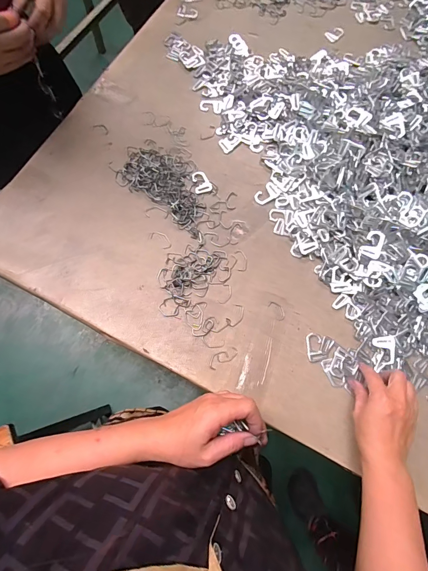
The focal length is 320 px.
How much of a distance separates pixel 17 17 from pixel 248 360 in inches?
23.89

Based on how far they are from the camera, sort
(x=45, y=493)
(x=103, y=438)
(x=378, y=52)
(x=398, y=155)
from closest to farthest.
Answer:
(x=45, y=493)
(x=103, y=438)
(x=398, y=155)
(x=378, y=52)

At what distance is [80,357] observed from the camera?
128.2 cm

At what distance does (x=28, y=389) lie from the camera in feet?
4.110

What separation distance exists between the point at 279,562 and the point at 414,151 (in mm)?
612

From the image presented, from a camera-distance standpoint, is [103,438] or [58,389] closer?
[103,438]

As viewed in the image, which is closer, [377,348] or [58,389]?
[377,348]

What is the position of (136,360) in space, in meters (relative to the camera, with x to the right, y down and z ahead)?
(-0.308, 0.299, 1.289)

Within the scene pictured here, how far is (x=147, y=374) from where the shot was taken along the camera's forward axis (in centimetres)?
126.4

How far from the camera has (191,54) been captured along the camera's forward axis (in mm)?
681

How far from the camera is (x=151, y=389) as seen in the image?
124.3 centimetres

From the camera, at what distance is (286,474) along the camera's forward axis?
1.160 meters

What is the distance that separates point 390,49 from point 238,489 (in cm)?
88.6

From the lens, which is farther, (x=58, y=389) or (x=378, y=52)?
(x=58, y=389)

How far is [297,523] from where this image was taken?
1094mm

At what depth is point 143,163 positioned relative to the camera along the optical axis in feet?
1.901

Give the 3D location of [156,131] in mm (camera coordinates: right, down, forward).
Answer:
(-110, -293, 618)

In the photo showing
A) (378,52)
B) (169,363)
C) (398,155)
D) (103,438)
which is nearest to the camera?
(103,438)

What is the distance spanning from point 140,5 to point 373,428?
124.3 centimetres

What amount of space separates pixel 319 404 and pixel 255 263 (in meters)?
0.236

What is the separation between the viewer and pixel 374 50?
699 millimetres

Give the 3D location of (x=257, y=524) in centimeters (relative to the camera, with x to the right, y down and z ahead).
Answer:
(4.0, 22.1, 30.1)

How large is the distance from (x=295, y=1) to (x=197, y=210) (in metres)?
0.597
